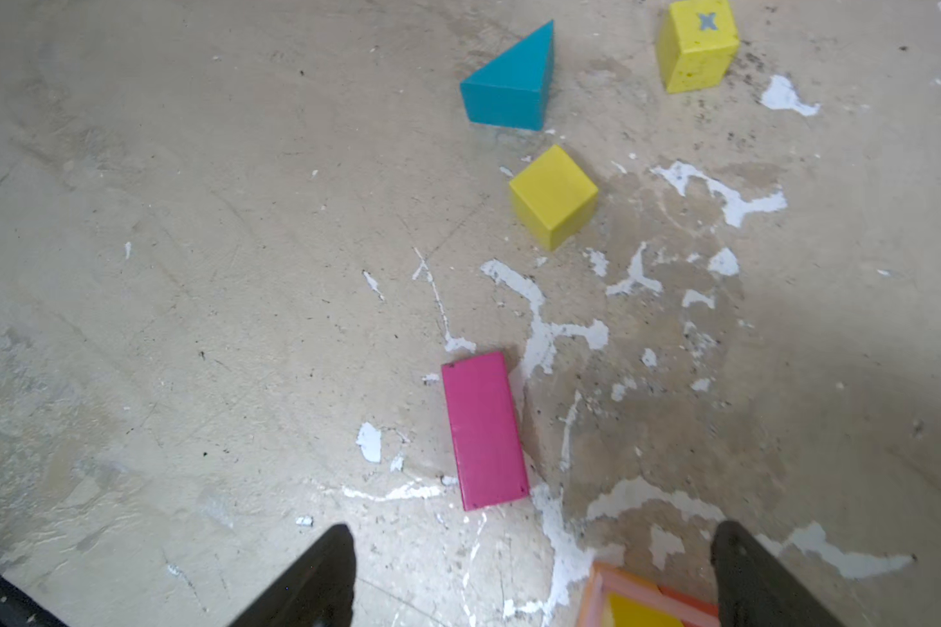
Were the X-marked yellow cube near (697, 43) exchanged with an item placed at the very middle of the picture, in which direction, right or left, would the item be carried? right
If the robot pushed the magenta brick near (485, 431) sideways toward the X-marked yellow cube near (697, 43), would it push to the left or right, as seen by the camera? right
